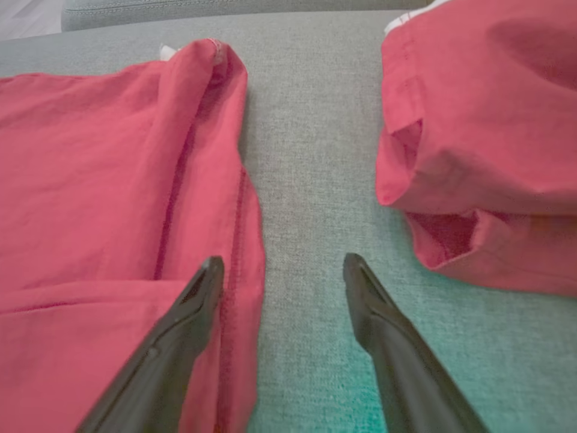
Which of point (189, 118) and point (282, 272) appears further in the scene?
point (189, 118)

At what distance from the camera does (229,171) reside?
0.455ft

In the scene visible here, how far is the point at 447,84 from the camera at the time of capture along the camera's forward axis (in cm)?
12.9

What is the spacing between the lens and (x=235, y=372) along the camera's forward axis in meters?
0.097

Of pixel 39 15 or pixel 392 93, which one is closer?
pixel 392 93

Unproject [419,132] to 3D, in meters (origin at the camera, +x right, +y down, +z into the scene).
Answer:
(0.047, -0.030, 0.110)

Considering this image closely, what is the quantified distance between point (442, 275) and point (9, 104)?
27.3 centimetres

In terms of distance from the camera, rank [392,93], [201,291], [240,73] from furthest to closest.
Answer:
[240,73] > [392,93] > [201,291]

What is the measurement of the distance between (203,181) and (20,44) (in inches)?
11.06

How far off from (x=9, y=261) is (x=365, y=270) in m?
0.154

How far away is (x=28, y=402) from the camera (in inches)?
3.45

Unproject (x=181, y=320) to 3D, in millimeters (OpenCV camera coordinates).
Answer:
(-28, 28, 76)

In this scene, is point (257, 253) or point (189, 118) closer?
point (257, 253)

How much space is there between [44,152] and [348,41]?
0.702ft

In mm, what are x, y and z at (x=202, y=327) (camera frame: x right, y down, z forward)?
(-25, 32, 81)

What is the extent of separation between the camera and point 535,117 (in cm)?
11.5

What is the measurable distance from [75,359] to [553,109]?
197 mm

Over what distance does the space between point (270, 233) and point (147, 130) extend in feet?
0.319

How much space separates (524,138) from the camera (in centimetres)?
11.0

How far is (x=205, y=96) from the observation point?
0.179m

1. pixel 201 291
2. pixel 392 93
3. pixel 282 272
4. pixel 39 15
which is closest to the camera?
pixel 201 291

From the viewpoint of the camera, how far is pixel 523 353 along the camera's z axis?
0.103m

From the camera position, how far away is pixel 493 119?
11.4 cm
